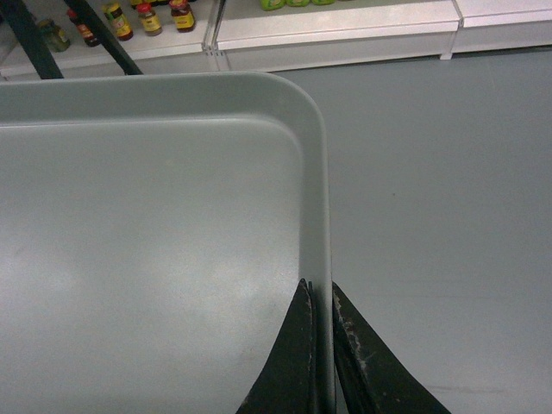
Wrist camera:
the point at (164, 122) camera depth = 144 millimeters.
the tray seen at (147, 234) z-depth = 121 millimeters.
the point at (301, 190) depth = 120 millimeters.
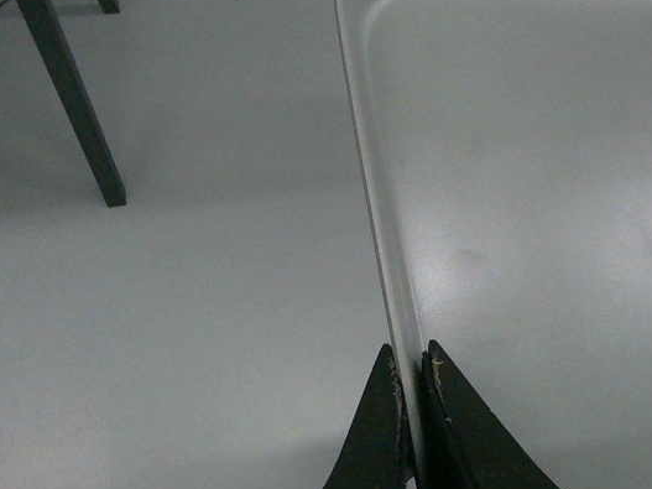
the point at (614, 357) camera depth = 103 millimeters.
the tray seen at (551, 190) z-depth = 119 millimeters.
the point at (439, 251) depth = 110 millimeters.
